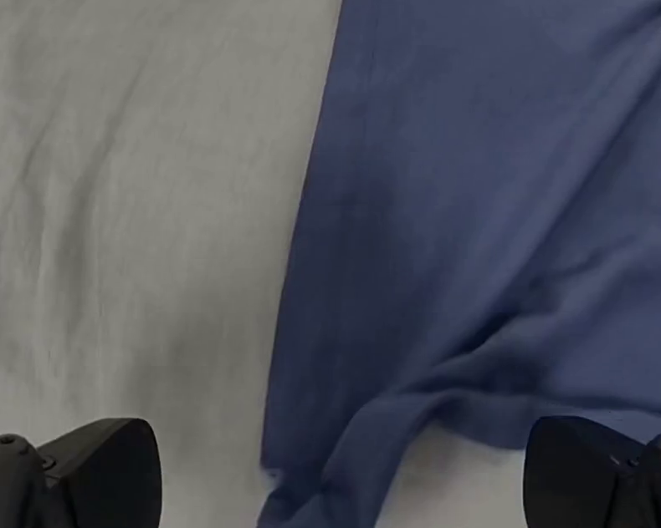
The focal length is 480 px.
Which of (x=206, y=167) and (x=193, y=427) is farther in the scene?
(x=206, y=167)

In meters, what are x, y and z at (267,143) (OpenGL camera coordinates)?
(-0.026, 0.048, -0.186)

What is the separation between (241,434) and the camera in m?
0.143

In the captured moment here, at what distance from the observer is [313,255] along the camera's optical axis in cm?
16.5

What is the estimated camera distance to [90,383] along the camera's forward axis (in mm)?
144

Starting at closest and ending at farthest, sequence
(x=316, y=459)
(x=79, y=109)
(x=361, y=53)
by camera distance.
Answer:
(x=316, y=459) → (x=79, y=109) → (x=361, y=53)

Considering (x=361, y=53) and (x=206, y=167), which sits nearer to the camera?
(x=206, y=167)

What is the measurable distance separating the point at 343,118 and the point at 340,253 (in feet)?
0.207

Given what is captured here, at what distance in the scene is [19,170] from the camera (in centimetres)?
17.2

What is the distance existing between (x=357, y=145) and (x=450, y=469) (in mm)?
127

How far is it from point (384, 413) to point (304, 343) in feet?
0.111

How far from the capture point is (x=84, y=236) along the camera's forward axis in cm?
16.4

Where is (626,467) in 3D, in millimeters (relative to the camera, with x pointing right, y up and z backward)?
(52, -38, -70)

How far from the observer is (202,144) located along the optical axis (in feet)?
0.600

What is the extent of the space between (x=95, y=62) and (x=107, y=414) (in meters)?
0.163

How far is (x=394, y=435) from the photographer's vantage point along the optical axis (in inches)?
5.43

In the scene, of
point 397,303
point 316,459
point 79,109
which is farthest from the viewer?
point 79,109

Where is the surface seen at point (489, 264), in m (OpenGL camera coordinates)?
(0.059, -0.001, -0.169)

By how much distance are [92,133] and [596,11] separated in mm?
304

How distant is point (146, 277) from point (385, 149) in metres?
0.105

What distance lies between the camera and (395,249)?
0.555 feet

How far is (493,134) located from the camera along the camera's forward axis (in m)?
0.196

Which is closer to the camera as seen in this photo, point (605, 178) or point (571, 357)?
point (571, 357)
